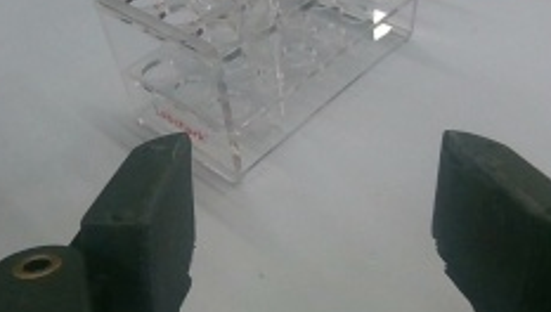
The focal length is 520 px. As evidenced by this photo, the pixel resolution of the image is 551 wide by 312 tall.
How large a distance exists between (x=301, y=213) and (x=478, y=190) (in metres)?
0.145

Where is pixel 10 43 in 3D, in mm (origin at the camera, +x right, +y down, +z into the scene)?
(-178, -75, 348)

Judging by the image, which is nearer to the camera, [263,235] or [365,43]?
[263,235]

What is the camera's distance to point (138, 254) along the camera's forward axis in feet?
0.244

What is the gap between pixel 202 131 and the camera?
0.236m

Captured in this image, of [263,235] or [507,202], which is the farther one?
[263,235]

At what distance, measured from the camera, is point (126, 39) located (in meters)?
0.237

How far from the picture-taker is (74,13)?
0.372m

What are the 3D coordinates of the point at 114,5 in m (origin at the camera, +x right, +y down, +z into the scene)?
(-0.070, -0.065, 0.227)

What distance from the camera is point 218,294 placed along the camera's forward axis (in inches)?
8.05

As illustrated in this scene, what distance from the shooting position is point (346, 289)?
20.2 centimetres

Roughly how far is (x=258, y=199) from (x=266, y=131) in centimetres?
3.4

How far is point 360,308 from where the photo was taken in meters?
0.196

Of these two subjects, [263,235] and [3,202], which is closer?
[263,235]

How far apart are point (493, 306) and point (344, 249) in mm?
131

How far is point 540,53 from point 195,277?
0.236m

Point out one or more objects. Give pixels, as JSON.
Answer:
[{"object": "acrylic rack", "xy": [275, 24]}]

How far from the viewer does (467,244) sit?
0.304 ft
